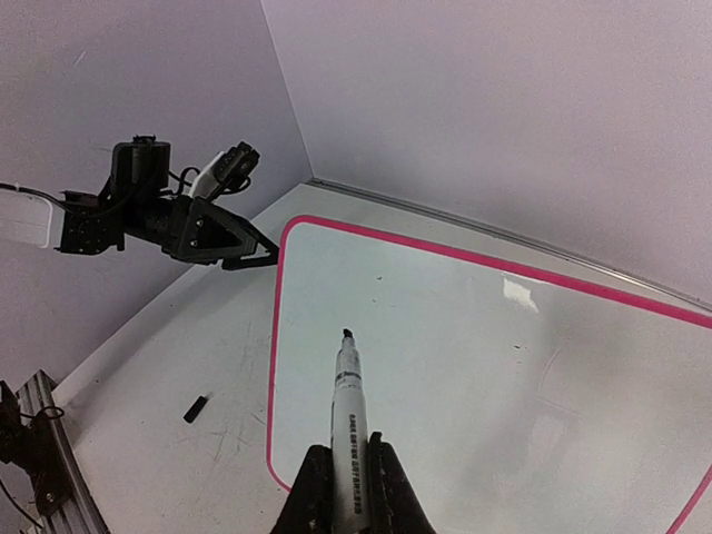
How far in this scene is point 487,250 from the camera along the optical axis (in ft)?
1.884

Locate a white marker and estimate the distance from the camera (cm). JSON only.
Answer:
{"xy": [347, 413], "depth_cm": 9.7}

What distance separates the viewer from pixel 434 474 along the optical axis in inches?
9.66

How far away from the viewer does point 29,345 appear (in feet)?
1.714

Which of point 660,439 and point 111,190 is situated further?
point 111,190

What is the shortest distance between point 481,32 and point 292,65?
43.0 centimetres

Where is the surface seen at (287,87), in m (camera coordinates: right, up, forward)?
(-0.134, 0.403, 0.784)

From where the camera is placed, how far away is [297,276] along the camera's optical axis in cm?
30.4

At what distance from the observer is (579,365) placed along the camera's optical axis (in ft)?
0.600

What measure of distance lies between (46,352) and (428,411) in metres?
0.691

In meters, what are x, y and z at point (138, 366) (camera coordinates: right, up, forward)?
(-0.344, -0.161, 0.553)

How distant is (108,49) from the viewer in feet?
1.575

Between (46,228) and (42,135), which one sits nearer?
(46,228)

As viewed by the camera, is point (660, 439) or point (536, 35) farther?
point (536, 35)

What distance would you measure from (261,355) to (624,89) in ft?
1.940

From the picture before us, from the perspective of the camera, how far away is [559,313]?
189 millimetres

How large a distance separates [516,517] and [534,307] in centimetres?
15.1

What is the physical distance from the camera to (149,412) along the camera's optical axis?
0.480m
